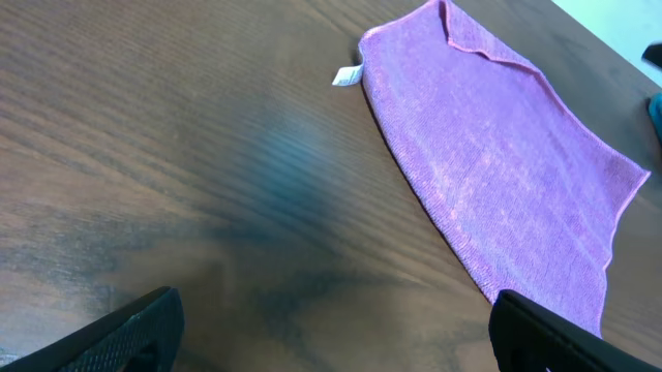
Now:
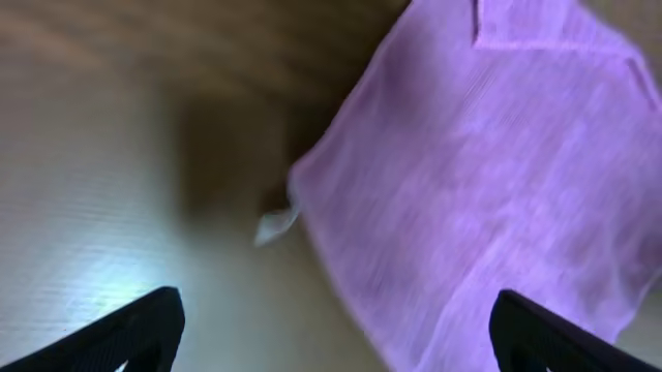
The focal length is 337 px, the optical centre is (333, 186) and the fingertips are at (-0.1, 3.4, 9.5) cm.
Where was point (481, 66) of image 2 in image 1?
[453, 56]
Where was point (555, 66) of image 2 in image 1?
[495, 71]
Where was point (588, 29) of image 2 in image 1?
[507, 51]
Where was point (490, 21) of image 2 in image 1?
[454, 34]
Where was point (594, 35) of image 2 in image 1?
[512, 55]
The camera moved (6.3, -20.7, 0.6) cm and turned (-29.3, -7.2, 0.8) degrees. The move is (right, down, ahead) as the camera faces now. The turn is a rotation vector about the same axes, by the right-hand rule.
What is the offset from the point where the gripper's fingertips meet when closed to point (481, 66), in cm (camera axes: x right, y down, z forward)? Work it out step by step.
Match in image 1: (453, 56)
Lens distortion: small
Corrected for the turn = (453, 56) rotated by (29.3, 7.2, -0.8) degrees = (574, -250)
Disparity in y = -250 − 66 = -316 px
Pixels from centre = -250 − 186 = -436 px
Depth = (focal length × move down − pixels from centre × move ahead) ÷ disparity = (337 × (-20.7) − (-436) × 0.6) ÷ (-316) = (-6975.9 − (-261.6)) ÷ (-316) = -6714.3 ÷ (-316) = 21.2 cm
Right of the camera = (x − centre x) × depth ÷ focal length = (481 − 333) × 21.2 ÷ 337 = 9.3 cm
Down from the camera = (y − centre y) × depth ÷ focal length = (66 − 186) × 21.2 ÷ 337 = -7.5 cm
From the fingertips = (right, down, depth) − fingertips = (9.3, -7.5, 21.2) − (-0.1, 3.4, 9.5) = (9.4, -10.9, 11.7) cm
Would the fingertips close on that exact spot? no
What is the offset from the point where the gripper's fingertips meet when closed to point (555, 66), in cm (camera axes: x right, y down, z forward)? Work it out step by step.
Match in image 1: (495, 71)
Lens distortion: small
Corrected for the turn = (495, 71) rotated by (29.3, 7.2, -0.8) degrees = (638, -224)
Disparity in y = -224 − 66 = -290 px
Pixels from centre = -224 − 186 = -410 px
Depth = (focal length × move down − pixels from centre × move ahead) ÷ disparity = (337 × (-20.7) − (-410) × 0.6) ÷ (-290) = (-6975.9 − (-246)) ÷ (-290) = -6729.9 ÷ (-290) = 23.2 cm
Right of the camera ≈ 15.5 cm
Down from the camera ≈ -8.4 cm
From the fingertips = (right, down, depth) − fingertips = (15.5, -8.4, 23.2) − (-0.1, 3.4, 9.5) = (15.6, -11.8, 13.7) cm
Would the fingertips close on that exact spot? no
